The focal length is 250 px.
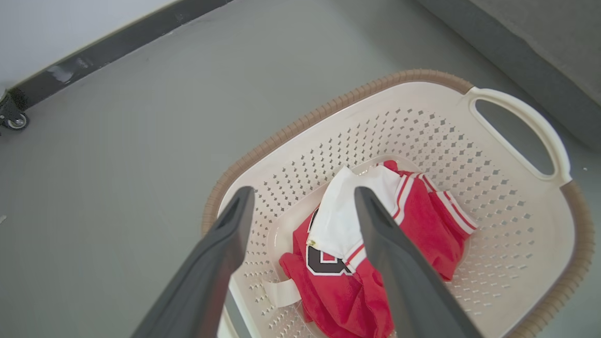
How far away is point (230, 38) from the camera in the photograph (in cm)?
53.2

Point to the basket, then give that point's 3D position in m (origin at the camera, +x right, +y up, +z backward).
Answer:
(342, 100), at (0.042, 0.068, -0.247)

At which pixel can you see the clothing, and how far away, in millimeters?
(425, 212), 322 millimeters

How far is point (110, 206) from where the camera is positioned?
408mm

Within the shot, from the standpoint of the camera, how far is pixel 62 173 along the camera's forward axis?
441 millimetres

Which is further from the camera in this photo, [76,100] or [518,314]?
[76,100]

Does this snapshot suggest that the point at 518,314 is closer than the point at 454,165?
Yes

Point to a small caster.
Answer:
[16, 124]

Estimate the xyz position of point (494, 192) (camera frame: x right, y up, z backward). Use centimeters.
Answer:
(21.6, -2.6, -26.5)

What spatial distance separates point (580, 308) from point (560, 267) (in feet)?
0.746

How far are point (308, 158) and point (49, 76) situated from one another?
1.891 feet

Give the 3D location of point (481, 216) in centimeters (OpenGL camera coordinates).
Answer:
(22.2, -5.8, -29.3)

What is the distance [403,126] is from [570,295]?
0.224 meters

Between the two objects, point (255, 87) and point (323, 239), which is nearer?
point (323, 239)

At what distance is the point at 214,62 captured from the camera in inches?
20.06

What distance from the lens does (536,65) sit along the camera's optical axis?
12.52 inches

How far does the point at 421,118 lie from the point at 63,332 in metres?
0.564

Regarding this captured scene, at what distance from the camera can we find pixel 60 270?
14.71 inches

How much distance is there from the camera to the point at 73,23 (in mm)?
459

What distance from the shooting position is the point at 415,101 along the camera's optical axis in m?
0.278
